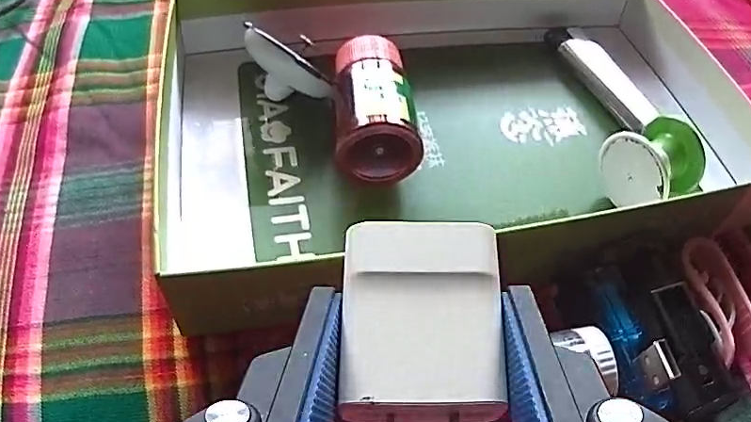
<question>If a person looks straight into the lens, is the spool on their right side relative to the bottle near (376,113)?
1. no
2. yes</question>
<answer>1</answer>
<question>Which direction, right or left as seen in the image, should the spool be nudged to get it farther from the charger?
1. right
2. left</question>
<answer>1</answer>
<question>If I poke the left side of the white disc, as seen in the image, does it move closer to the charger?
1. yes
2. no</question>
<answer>1</answer>
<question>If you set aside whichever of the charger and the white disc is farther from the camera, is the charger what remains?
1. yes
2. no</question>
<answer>1</answer>
